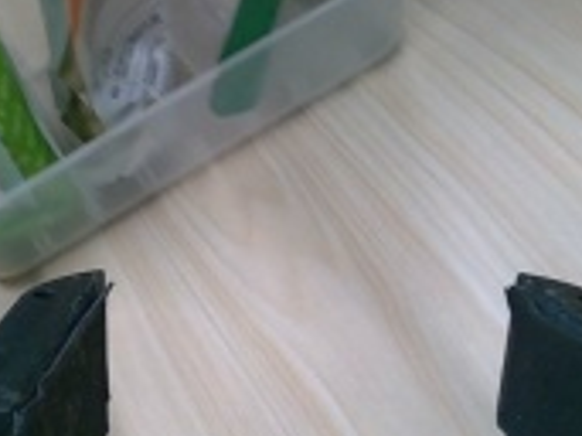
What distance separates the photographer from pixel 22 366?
0.242 feet

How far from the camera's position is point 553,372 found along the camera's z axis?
92 millimetres

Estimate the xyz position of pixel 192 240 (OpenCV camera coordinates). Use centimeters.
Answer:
(-4.1, 0.9, 30.3)

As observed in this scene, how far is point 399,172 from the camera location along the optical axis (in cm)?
30.0

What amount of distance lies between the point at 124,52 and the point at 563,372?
25.2 cm

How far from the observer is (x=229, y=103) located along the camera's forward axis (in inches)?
11.76

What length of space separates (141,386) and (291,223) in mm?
87

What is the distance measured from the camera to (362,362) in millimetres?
254

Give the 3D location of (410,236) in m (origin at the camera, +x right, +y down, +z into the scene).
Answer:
(0.044, 0.007, 0.281)

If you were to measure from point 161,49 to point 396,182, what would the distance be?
0.379 feet

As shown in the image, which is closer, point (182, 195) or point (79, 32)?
point (79, 32)

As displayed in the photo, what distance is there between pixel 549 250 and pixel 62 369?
219 millimetres

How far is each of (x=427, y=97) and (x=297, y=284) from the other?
0.333 ft

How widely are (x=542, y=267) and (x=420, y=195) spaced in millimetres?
54

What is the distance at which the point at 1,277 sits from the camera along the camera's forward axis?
30.5 centimetres

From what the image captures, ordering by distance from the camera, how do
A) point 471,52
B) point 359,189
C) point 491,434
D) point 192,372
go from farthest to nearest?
point 471,52 > point 359,189 > point 192,372 > point 491,434

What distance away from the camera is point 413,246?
278 mm

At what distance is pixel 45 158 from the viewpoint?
28.2 centimetres

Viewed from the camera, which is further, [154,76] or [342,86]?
[342,86]

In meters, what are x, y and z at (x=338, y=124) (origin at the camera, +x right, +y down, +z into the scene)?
(0.020, -0.039, 0.322)

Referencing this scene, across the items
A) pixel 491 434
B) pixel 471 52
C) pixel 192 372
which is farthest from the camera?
pixel 471 52

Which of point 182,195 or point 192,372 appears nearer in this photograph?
point 192,372

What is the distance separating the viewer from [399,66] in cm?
33.4
